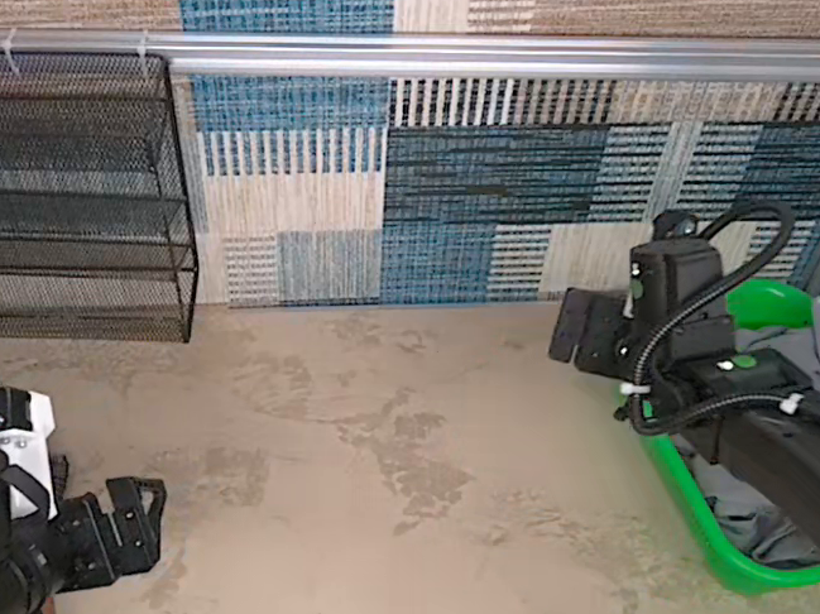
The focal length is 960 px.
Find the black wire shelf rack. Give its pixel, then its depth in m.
(78, 224), 1.168 m
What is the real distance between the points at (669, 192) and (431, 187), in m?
0.290
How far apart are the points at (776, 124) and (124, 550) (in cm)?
87.6
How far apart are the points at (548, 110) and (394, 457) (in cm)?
42.5
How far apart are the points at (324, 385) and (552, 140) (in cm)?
38.8
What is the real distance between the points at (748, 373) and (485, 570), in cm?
41.3
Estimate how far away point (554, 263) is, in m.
1.237
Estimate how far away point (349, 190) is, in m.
1.140
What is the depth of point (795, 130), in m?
1.087
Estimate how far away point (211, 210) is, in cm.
115.6
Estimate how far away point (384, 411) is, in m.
1.138
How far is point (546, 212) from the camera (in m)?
1.176
